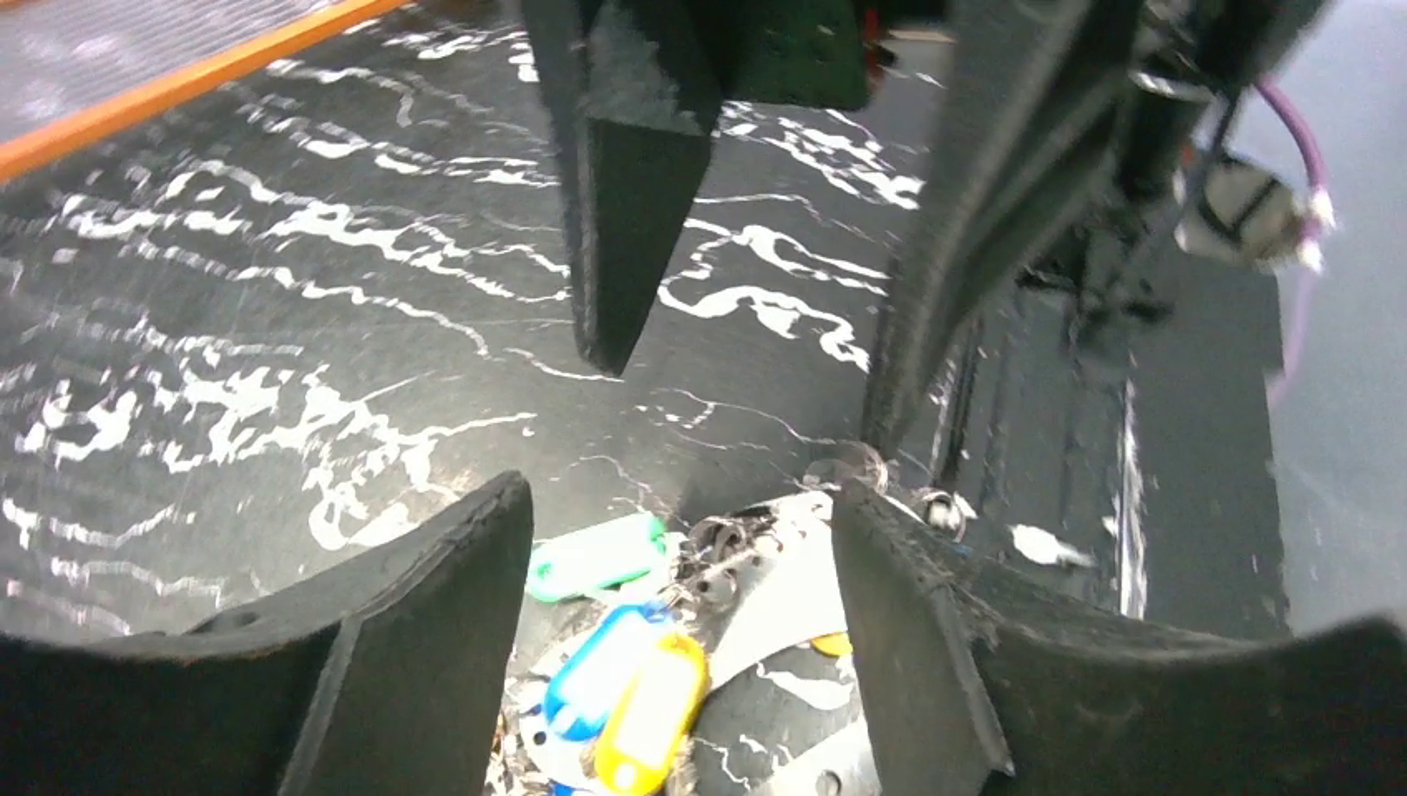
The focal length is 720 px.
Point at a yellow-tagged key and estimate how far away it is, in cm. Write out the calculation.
Pixel: (652, 720)
Opposite edges: (621, 700), (686, 732)
Size in pixels = sqrt((686 - 621)**2 + (732 - 700)**2) = 72 px
Physical size ~ 2.1 cm
Distance = focal length * physical size / size in pixels = 720 * 2.1 / 72 = 21.0 cm
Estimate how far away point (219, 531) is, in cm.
26.3
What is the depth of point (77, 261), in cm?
33.9
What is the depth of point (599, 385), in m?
0.300
